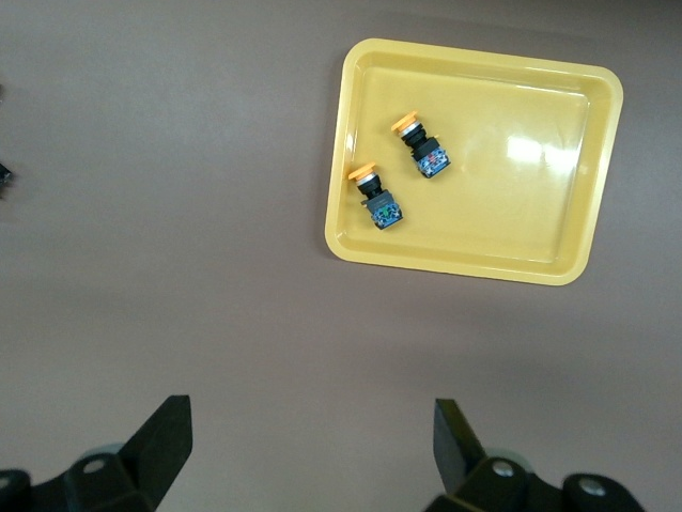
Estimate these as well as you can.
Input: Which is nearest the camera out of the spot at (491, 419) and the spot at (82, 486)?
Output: spot at (82, 486)
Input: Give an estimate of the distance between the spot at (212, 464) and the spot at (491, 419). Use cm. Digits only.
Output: 41
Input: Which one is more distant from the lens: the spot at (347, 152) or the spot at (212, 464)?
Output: spot at (212, 464)
